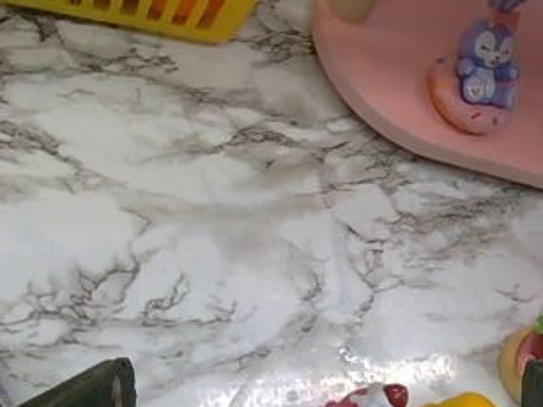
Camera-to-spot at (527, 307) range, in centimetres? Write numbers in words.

Forty-four centimetres

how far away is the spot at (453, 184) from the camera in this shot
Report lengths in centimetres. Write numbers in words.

Forty-seven centimetres

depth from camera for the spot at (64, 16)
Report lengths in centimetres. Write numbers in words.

Forty-three centimetres

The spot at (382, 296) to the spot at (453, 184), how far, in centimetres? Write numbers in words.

Ten centimetres

